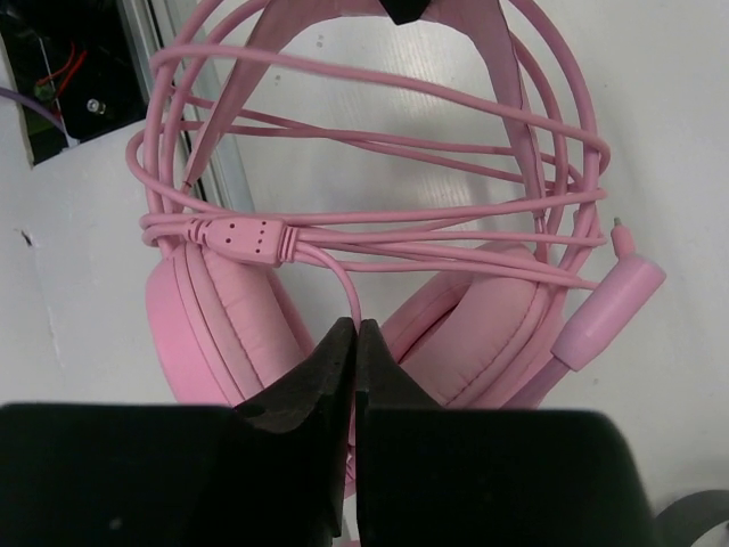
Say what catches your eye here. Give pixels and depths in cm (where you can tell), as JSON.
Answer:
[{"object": "pink microphone boom", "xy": [609, 301]}, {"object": "earcups", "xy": [228, 331], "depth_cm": 13.7}]

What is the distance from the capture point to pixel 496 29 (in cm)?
16.8

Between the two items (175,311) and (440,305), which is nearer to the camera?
(175,311)

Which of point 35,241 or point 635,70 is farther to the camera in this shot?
point 35,241

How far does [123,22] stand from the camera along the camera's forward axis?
343 mm

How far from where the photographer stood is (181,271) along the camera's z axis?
0.143m

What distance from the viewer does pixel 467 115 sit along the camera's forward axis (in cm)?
30.8

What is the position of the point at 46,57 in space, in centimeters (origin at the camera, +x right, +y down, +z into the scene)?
(-26.2, -17.0, 35.3)

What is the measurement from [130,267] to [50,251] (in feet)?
0.243

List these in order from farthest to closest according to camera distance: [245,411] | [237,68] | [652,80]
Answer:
[652,80] → [237,68] → [245,411]

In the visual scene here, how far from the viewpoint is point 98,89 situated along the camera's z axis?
1.132 ft

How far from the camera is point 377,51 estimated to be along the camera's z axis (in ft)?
1.042

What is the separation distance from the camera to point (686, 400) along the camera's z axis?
0.944 ft

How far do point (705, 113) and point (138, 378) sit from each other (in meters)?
0.440

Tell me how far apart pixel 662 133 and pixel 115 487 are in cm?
34.7

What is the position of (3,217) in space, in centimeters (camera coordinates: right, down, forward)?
(-30.5, -4.4, 36.4)

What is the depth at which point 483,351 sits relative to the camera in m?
0.150

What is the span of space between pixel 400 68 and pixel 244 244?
0.754ft
